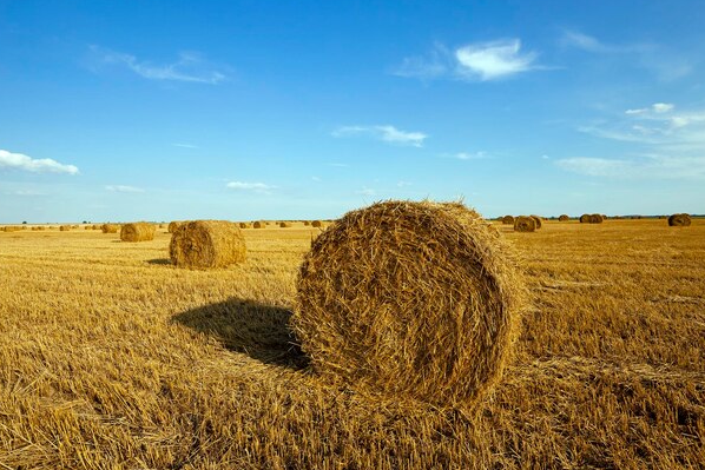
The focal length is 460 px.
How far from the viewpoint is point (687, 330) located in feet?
19.9

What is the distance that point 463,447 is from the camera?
3.29m

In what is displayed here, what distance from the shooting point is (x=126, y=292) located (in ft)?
30.3

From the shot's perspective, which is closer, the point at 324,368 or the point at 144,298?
the point at 324,368

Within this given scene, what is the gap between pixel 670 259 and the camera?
13755 mm

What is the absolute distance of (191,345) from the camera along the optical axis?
567 cm

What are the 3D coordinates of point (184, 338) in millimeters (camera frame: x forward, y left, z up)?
(6028, 2217, -1371)

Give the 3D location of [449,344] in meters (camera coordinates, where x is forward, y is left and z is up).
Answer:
(4.41, -0.94, -1.06)

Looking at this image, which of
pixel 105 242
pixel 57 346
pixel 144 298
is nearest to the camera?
pixel 57 346

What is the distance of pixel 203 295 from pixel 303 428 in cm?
604

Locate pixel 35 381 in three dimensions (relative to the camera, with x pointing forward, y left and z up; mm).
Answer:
(4472, 3100, -1433)

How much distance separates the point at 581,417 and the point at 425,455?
142 centimetres

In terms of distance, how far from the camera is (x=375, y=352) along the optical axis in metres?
4.55

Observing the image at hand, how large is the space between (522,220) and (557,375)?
29.8 metres

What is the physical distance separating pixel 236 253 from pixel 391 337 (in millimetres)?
10789

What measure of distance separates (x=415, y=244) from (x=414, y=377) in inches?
51.2

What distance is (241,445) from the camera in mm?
3343

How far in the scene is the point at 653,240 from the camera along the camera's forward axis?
21256 mm

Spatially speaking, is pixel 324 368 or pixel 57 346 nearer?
pixel 324 368

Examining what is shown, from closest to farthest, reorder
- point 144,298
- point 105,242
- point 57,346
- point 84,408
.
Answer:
1. point 84,408
2. point 57,346
3. point 144,298
4. point 105,242

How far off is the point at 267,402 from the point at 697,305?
7.34 meters

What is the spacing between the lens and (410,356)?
4.49 meters
